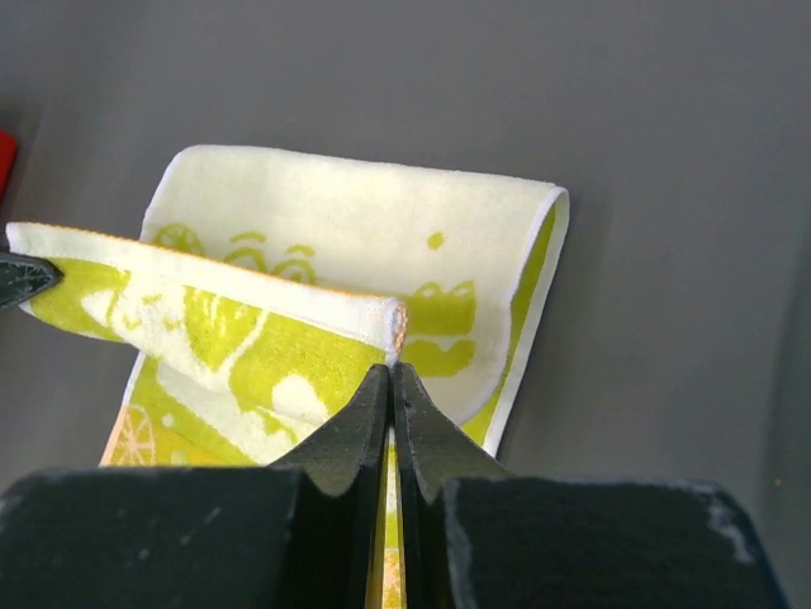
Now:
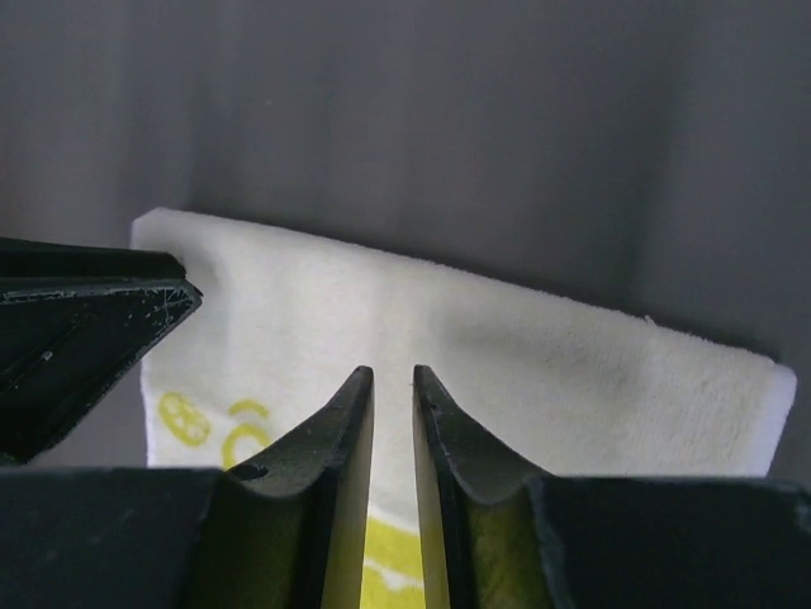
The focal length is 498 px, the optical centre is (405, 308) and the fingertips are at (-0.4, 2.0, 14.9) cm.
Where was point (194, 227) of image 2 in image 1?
[221, 150]
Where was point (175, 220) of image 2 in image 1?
[209, 148]
